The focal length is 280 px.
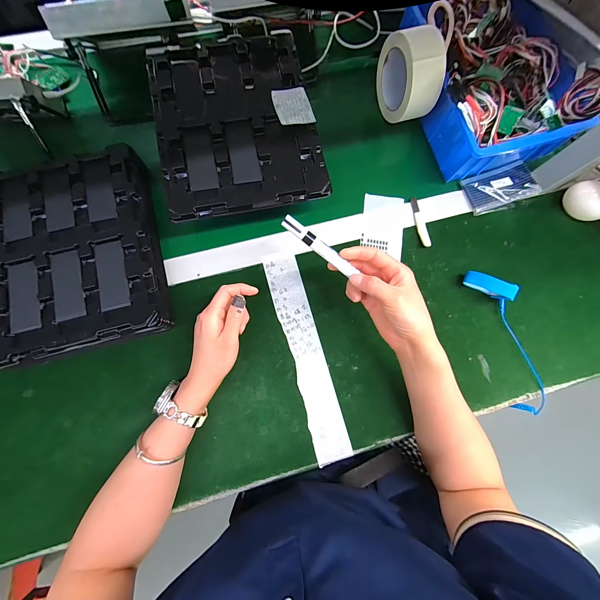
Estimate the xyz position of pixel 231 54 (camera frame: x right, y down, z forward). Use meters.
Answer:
(-0.101, -0.362, 0.411)

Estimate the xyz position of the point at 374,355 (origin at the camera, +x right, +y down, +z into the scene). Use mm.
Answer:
(109, 82, 409)

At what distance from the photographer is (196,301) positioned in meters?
0.412

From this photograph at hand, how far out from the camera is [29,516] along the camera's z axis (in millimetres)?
349

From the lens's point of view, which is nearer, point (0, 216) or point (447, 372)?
point (447, 372)

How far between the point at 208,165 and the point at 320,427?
1.283 feet

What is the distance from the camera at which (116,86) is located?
1.642 feet

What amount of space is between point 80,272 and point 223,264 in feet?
0.610

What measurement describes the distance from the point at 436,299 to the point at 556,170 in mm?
267

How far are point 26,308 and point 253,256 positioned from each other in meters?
0.300

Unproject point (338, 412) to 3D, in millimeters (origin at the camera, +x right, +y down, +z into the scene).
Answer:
(54, 158, 394)

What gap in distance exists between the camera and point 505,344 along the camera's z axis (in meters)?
0.416

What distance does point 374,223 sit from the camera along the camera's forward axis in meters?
0.447

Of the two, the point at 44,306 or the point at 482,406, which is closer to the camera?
the point at 44,306

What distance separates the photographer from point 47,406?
0.378 m

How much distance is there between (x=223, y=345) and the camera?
33.9 cm

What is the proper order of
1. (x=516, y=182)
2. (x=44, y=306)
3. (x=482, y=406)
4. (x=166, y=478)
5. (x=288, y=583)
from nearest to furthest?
(x=288, y=583) < (x=166, y=478) < (x=44, y=306) < (x=482, y=406) < (x=516, y=182)

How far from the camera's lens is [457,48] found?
419mm

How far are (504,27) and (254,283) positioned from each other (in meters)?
0.564

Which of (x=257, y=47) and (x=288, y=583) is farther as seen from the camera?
(x=257, y=47)

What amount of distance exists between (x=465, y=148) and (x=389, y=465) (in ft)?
1.562

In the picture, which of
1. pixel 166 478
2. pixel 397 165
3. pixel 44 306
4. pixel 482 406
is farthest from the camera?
pixel 397 165

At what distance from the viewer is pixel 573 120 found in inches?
15.73
